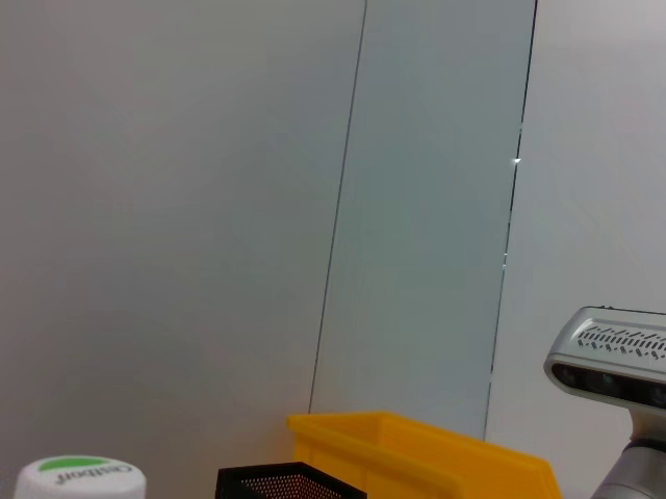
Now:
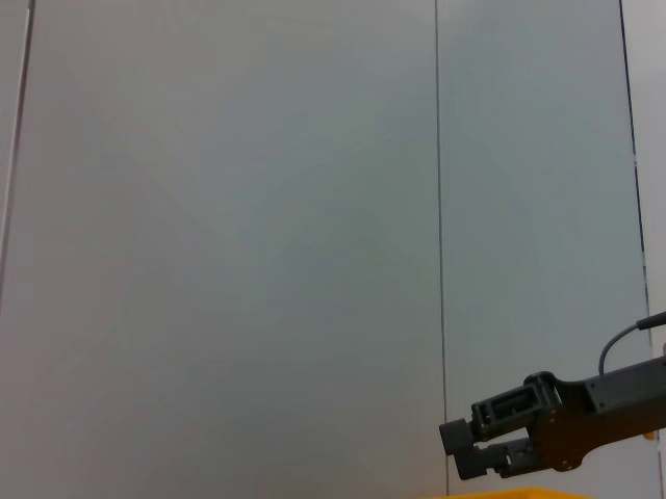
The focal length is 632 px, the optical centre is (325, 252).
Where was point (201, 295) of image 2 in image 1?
[98, 196]
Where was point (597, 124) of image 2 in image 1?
[497, 85]
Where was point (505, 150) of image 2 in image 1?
[414, 96]
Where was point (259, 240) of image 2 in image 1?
[166, 148]
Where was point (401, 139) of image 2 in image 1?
[321, 66]
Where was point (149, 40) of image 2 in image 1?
out of view
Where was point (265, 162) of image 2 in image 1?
[183, 65]
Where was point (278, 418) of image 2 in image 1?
[162, 330]
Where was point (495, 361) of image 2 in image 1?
[370, 296]
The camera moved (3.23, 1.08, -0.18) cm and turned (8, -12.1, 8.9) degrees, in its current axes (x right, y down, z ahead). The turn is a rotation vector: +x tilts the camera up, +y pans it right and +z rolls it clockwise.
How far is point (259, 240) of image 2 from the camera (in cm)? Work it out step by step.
Same point in image 1: (166, 148)
Lens distortion: small
Without the rotation = (166, 148) rotated by (-8, 12.1, -8.9) degrees = (297, 254)
Disparity in x = 297 - 259 = 38 px
Pixels from centre = 297 - 325 = -28 px
Depth = (focal length * move right - pixels from centre * move ahead) / disparity = (632 * 3.23 - (-28) * (-0.18)) / 38 = (2041.36 - 5.04) / 38 = 2036.32 / 38 = 53.6 cm
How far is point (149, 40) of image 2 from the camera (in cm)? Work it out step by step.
Same point in image 1: out of view, so can't triangulate
Depth: about 49.9 cm
